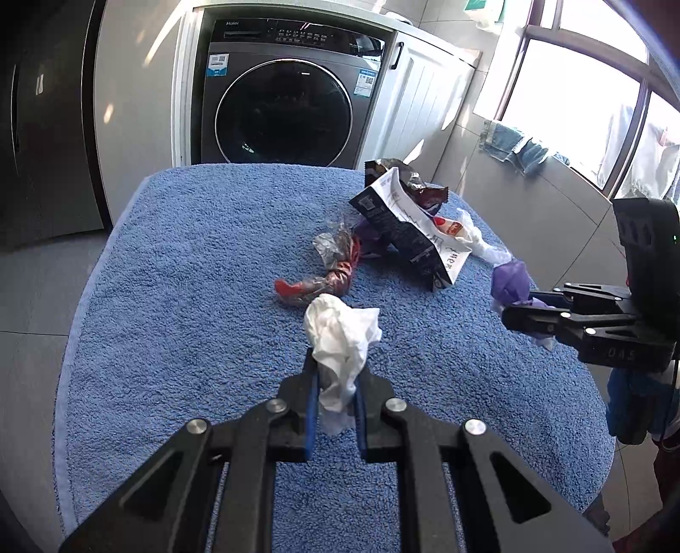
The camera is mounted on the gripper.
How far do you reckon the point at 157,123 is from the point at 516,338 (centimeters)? 102.2
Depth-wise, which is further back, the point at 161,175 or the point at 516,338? point at 161,175
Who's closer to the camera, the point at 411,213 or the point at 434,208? point at 411,213
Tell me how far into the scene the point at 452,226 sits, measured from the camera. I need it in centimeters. 30.8
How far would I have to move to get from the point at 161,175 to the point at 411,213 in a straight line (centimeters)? 36.7
